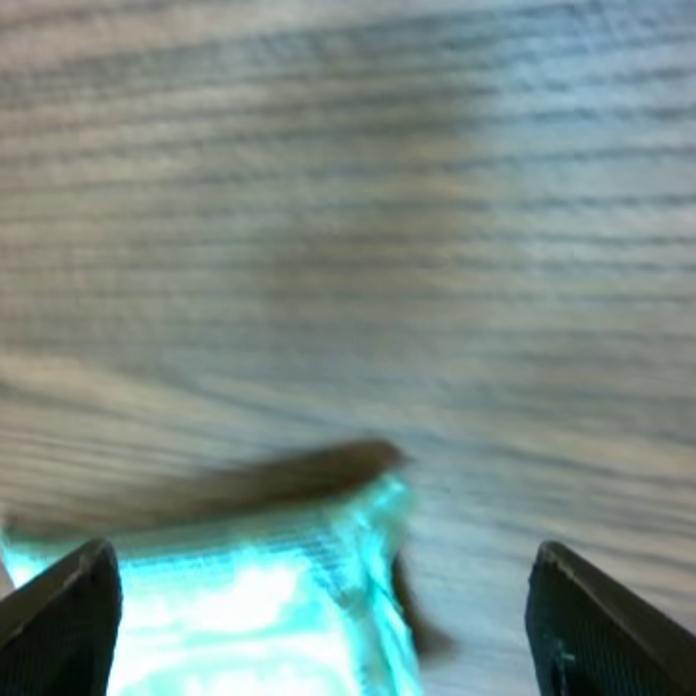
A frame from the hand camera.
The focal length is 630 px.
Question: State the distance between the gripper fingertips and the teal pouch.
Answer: It measures 86 mm.

